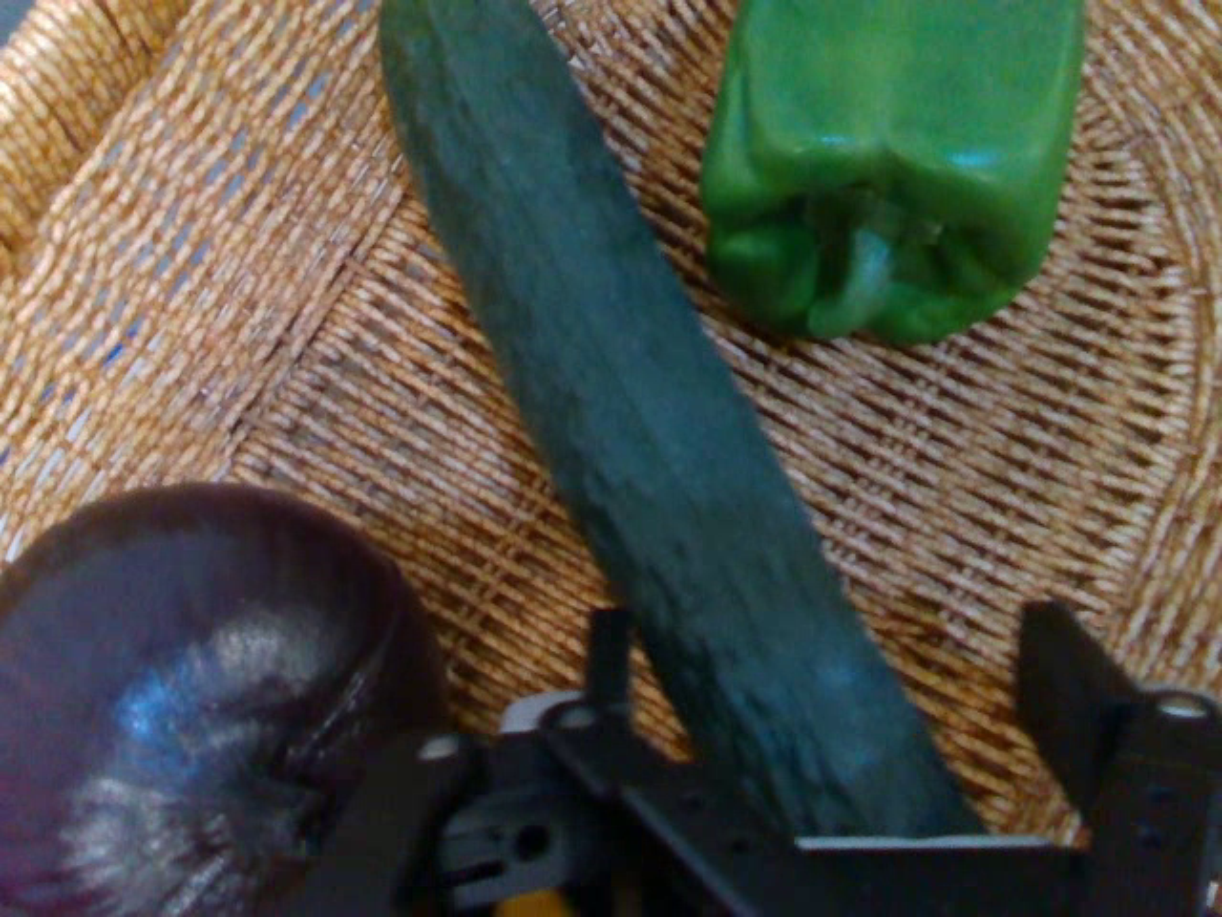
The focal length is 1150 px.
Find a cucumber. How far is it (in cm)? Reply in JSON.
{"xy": [615, 402], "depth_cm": 19.5}
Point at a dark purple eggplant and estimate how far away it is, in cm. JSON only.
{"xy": [189, 688], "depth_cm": 16.9}
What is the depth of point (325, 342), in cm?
25.1
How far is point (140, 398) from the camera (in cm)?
23.5
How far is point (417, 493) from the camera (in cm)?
24.5
